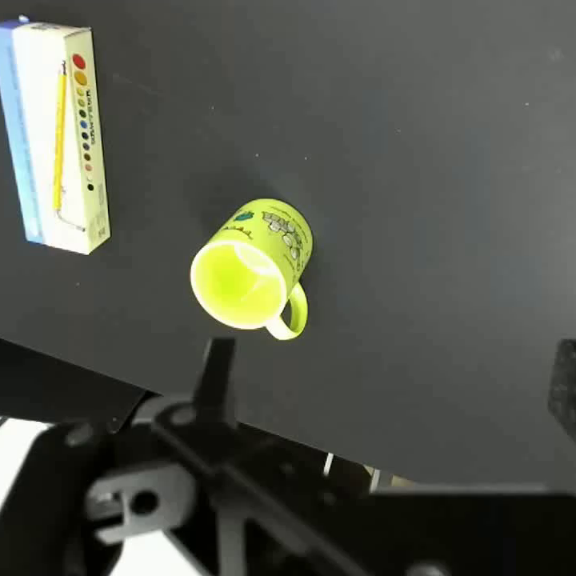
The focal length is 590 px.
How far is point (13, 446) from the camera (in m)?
1.305
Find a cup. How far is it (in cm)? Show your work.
Location: (258, 289)
Opposite edges: (246, 328), (255, 200)
Size in pixels = √((255 - 246)² + (328 - 200)²) = 128 px
Real size ≈ 12.1 cm
Depth = focal length × real size / size in pixels = 590 × 12.1 / 128 = 55.8 cm
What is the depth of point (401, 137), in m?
0.493
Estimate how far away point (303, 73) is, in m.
0.488
